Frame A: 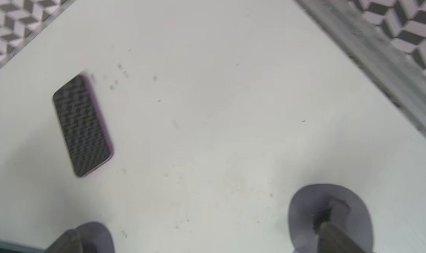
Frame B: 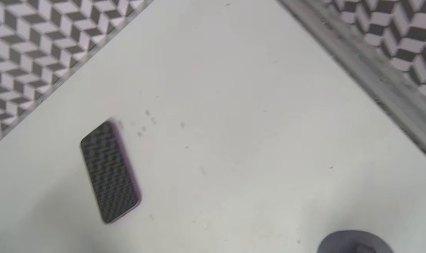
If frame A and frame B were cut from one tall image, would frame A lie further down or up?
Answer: down
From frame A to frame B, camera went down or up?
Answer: up
